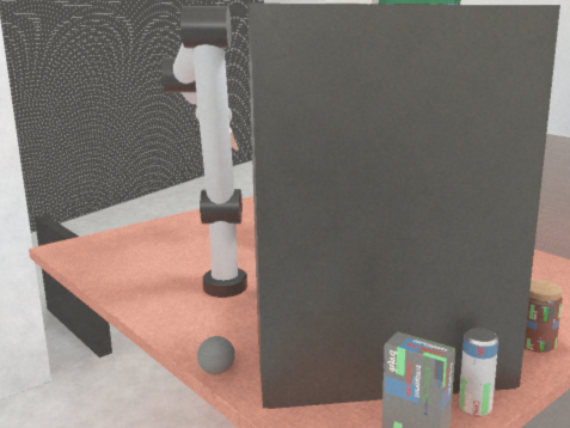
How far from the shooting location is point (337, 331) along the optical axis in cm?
100.4

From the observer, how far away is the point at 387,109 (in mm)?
898

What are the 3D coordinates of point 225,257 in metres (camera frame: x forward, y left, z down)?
(1.426, 0.132, 0.097)

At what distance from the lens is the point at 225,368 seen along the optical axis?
3.669 ft

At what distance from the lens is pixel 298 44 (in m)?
0.862

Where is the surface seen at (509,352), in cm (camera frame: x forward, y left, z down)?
(104.1, -37.7, 23.2)

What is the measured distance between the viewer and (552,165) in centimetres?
157.6

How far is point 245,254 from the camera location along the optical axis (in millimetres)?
1683

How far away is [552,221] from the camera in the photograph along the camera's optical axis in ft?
5.280

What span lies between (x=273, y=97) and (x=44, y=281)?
215.0 cm

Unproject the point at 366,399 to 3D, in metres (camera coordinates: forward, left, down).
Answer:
(1.048, -0.135, 0.308)

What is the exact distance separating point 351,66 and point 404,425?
0.507m

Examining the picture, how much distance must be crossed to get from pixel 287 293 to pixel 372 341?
0.164 meters

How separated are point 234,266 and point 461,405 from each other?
622 millimetres

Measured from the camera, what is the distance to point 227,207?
4.528 ft

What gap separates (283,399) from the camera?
40.77 inches

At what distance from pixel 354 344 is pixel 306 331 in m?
0.082

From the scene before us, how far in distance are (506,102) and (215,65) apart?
0.568 meters
